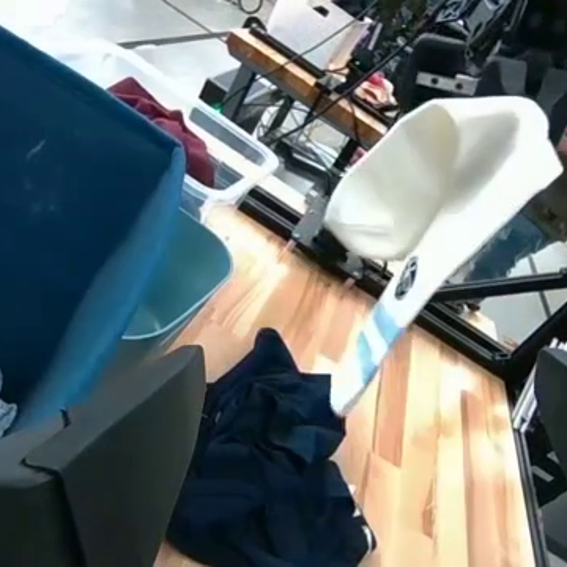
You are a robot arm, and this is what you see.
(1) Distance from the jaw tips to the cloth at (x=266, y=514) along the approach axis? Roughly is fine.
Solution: 0.23 meters
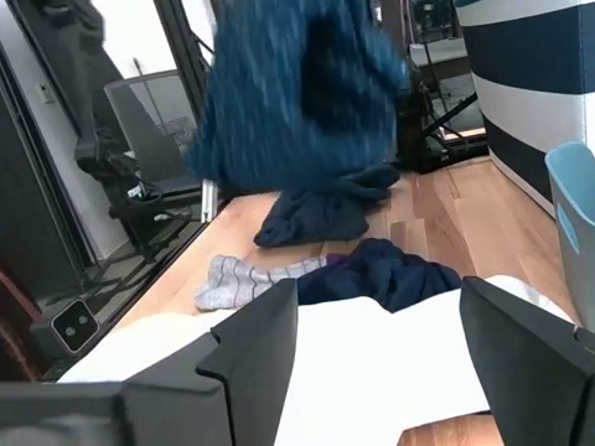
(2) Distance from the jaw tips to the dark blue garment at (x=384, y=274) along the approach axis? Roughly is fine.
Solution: 0.20 meters
